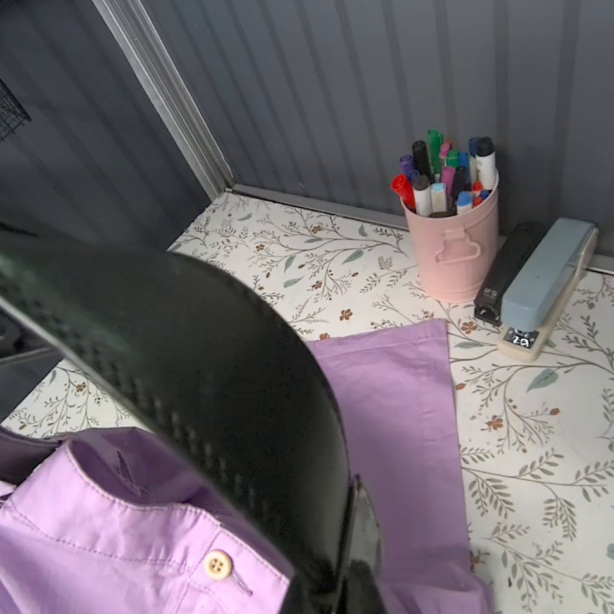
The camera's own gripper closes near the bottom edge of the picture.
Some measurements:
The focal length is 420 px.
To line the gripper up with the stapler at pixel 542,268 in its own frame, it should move 187 mm to the right and 29 mm down.
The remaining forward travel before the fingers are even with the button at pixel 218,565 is 95 mm.
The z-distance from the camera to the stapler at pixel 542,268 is 393 mm.
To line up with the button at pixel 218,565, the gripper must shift left.
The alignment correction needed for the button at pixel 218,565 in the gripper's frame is 67 mm to the left and 118 mm down.
